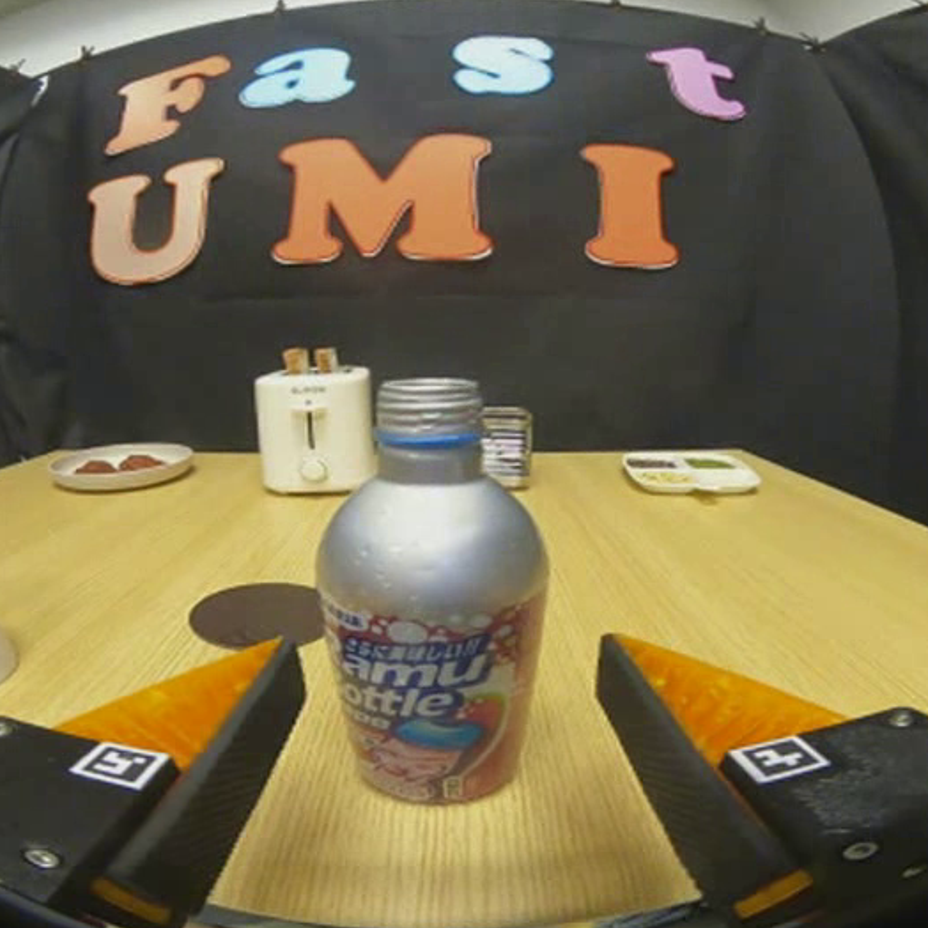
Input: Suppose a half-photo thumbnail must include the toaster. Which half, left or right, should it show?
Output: left
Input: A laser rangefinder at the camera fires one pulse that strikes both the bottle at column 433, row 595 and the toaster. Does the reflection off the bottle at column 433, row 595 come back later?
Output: no
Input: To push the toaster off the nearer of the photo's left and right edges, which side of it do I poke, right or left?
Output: right
